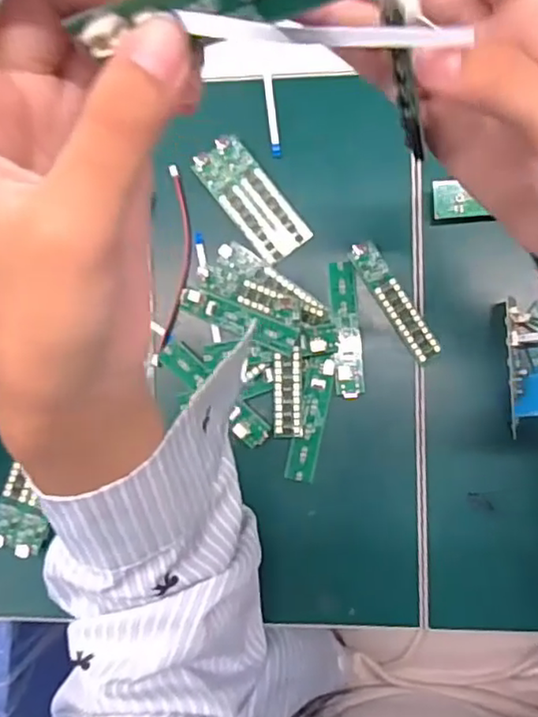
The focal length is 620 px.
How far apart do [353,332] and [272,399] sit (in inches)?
2.59

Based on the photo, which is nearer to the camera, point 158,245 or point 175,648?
point 175,648

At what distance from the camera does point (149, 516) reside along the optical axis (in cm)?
25.1

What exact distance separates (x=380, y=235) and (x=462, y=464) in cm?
15.1

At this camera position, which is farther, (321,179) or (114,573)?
(321,179)

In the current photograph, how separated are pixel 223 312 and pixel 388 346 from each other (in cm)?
10.5

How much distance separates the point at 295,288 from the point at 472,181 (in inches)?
7.00

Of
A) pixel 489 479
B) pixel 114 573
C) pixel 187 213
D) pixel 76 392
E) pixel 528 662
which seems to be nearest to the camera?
pixel 76 392

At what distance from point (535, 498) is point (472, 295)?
0.419 ft

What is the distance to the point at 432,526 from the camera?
37.1cm

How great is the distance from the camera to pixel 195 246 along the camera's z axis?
40.7 cm

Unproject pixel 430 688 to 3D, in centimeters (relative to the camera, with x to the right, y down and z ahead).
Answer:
(12.1, 24.7, 46.3)

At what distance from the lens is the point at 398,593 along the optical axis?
37.4 cm

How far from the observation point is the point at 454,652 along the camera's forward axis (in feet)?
1.565

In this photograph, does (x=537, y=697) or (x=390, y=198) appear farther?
(x=537, y=697)

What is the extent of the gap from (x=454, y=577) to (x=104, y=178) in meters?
0.319

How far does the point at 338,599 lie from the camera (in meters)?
0.380

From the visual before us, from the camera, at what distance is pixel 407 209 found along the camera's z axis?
38.5 centimetres

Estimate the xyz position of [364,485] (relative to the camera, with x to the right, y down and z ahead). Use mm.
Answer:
(59, 78, 382)

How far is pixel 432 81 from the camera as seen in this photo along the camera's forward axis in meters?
0.173

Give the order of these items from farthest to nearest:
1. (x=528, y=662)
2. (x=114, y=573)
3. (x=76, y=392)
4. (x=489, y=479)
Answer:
1. (x=528, y=662)
2. (x=489, y=479)
3. (x=114, y=573)
4. (x=76, y=392)

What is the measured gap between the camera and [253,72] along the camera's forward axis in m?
0.387

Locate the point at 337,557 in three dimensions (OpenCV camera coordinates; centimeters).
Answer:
(4.2, 12.1, 38.2)
